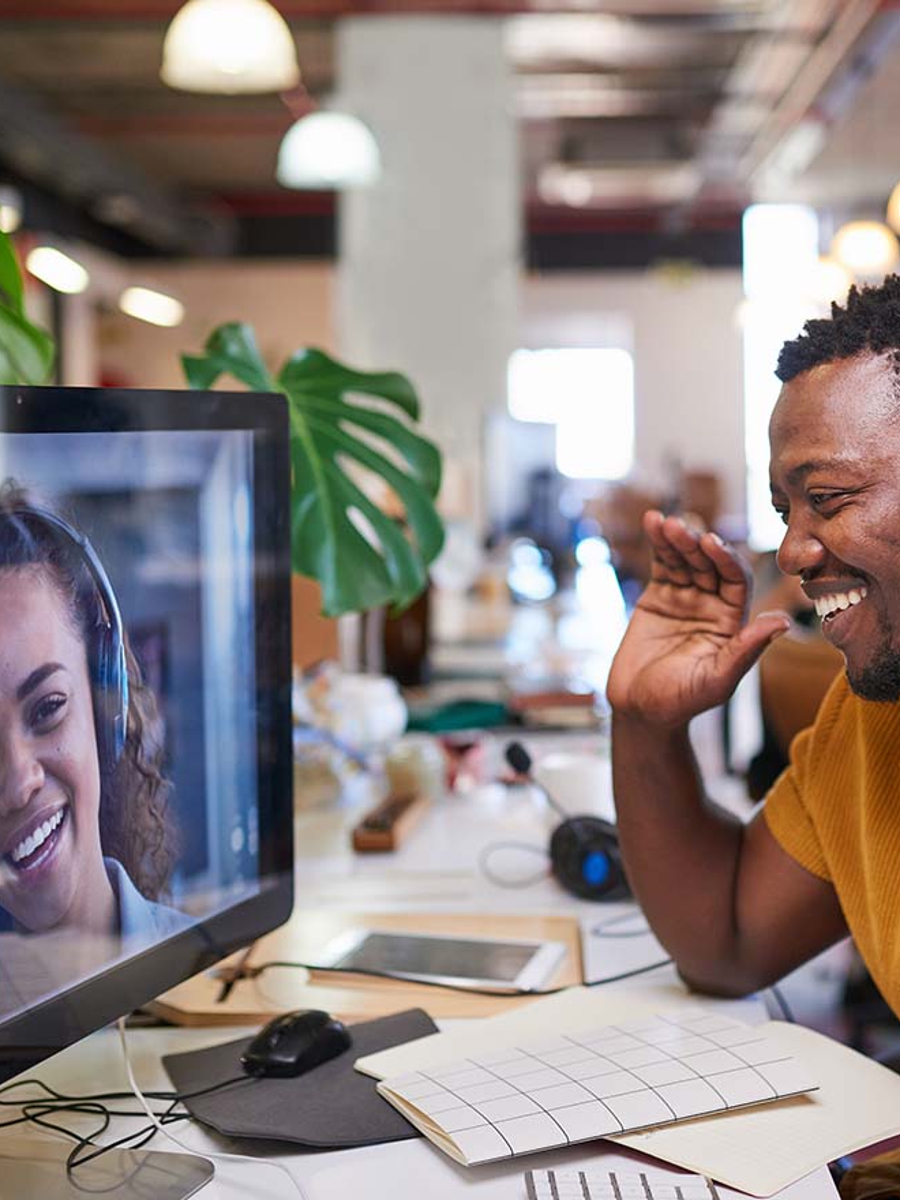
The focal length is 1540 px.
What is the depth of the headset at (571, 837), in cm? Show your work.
Edge pixels: (521, 742), (583, 900)
True span ≈ 19.8 cm
Span in pixels = sqrt((583 - 521)^2 + (900 - 742)^2) = 170 px
Depth = focal length * true span / span in pixels = 1540 * 19.8 / 170 = 179.4 cm
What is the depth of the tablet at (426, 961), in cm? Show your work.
Edge pixels: (323, 953), (557, 970)
True span ≈ 24.0 cm
Span in pixels = sqrt((557 - 323)^2 + (970 - 953)^2) = 235 px
Depth = focal length * true span / span in pixels = 1540 * 24.0 / 235 = 157.3 cm
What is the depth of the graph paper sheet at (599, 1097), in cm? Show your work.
Edge pixels: (408, 1119), (781, 1048)
True span ≈ 28.8 cm
Span in pixels = sqrt((781 - 408)^2 + (1119 - 1048)^2) = 380 px
Depth = focal length * true span / span in pixels = 1540 * 28.8 / 380 = 116.7 cm
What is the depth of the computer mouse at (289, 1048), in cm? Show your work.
Edge pixels: (241, 1065), (348, 1029)
True span ≈ 9.2 cm
Span in pixels = sqrt((348 - 241)^2 + (1065 - 1029)^2) = 113 px
Depth = focal length * true span / span in pixels = 1540 * 9.2 / 113 = 125.4 cm
